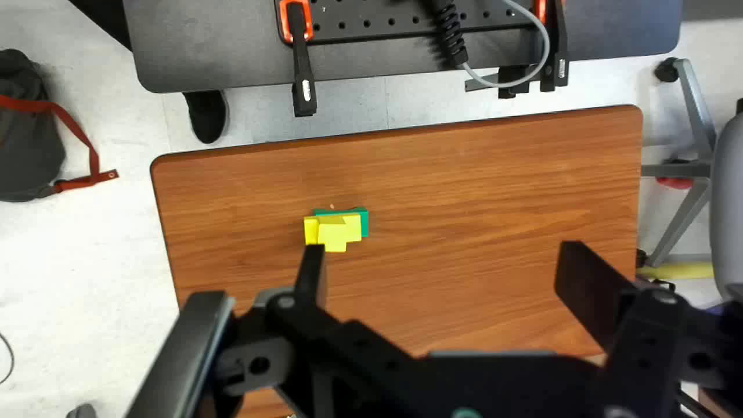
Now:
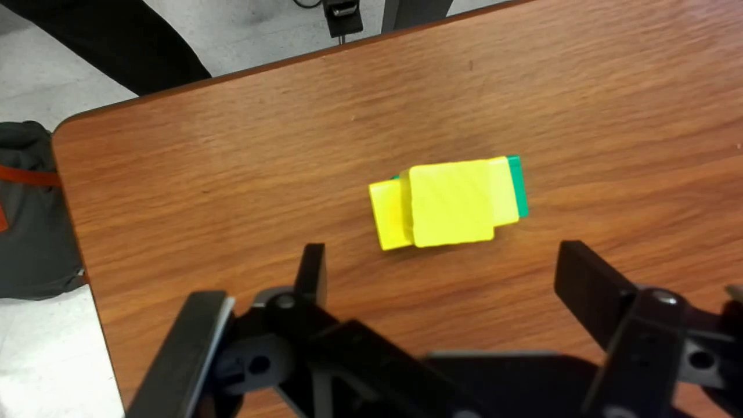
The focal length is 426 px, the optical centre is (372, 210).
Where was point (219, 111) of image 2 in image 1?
[238, 167]
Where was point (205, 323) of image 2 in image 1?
on the gripper
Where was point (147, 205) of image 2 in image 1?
[197, 206]
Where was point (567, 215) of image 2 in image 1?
[394, 233]
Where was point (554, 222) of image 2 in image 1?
[387, 236]
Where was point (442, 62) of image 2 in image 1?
[347, 158]
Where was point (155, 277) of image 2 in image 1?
[198, 240]
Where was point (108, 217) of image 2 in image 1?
[177, 209]
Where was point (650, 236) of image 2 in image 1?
[428, 246]
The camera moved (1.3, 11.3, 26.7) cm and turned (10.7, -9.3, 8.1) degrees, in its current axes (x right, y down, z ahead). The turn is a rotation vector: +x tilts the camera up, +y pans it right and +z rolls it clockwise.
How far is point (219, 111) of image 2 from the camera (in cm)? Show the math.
In image 1: (238, 167)
Lens distortion: small
With the camera's turn undone = (238, 167) rotated by (-10.7, 9.3, -8.1) degrees = (312, 261)
Shift in y = 261 - 111 = 150 px
Pixels from centre = 261 - 210 = 51 px
Depth = (focal length × move down - pixels from centre × move ahead) / shift = (426 × 11.3 - 51 × 26.7) / 150 = (4813.8 - 1361.7) / 150 = 3452.1 / 150 = 23.0 cm
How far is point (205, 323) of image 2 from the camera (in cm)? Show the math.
In image 1: it moves with the camera, so can't triangulate
Estimated depth ≈ 10.2 cm
